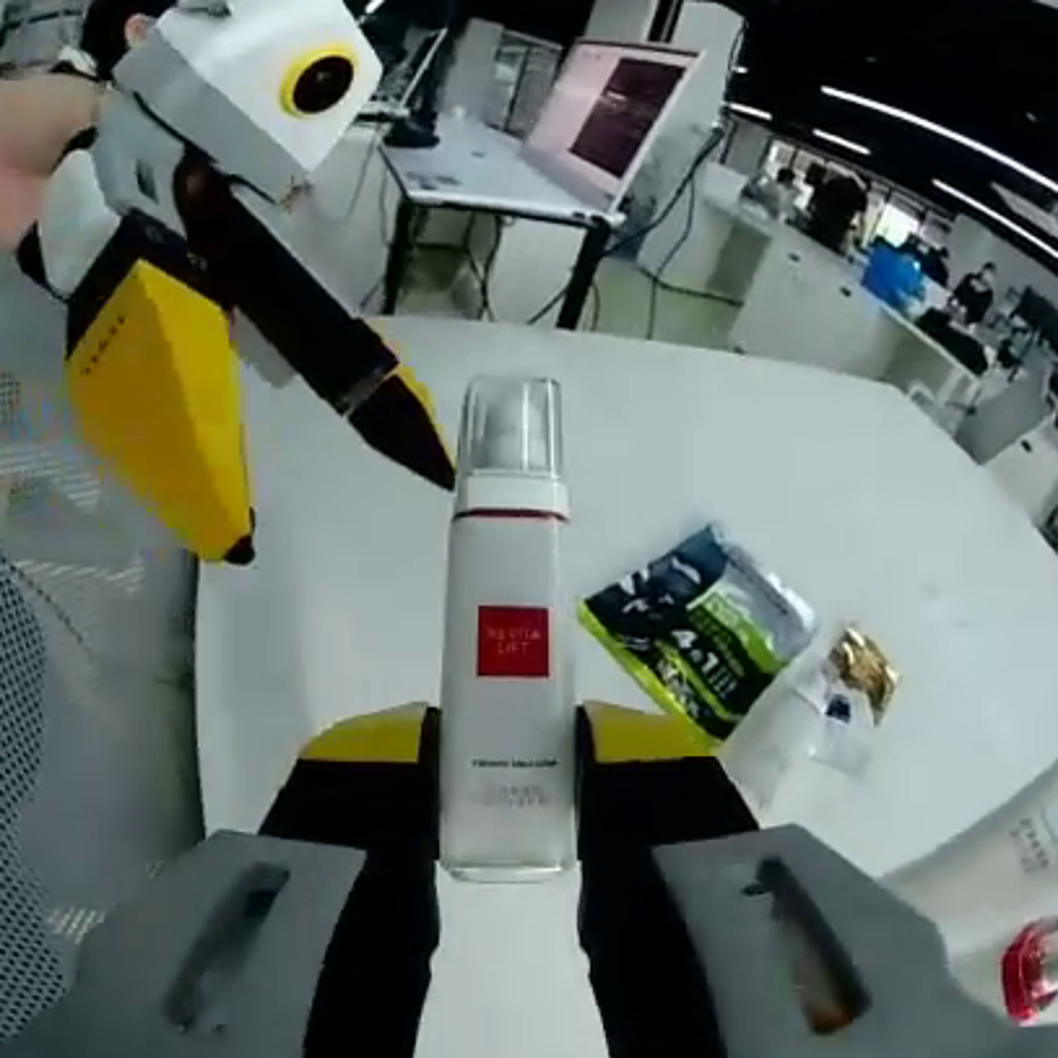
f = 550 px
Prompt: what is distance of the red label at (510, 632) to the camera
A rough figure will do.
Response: 4 inches

